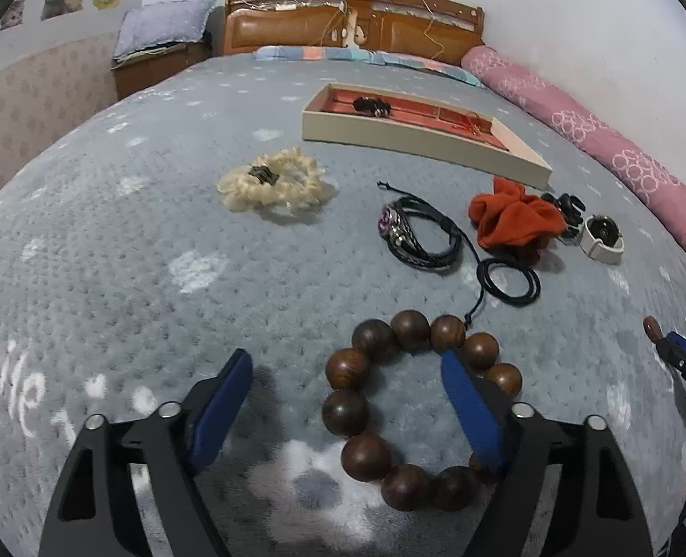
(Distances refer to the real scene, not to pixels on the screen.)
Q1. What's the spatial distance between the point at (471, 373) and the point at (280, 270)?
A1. 4.7 inches

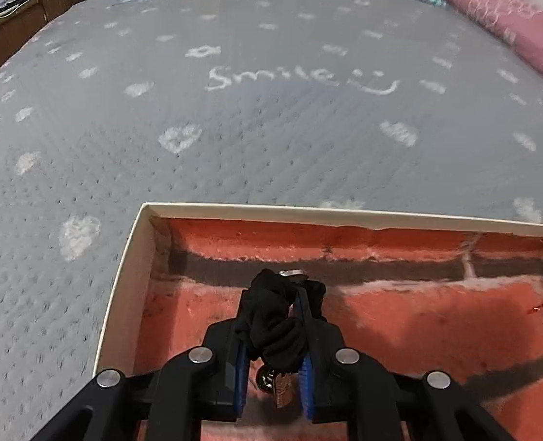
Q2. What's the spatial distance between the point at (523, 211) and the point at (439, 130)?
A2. 4.8 inches

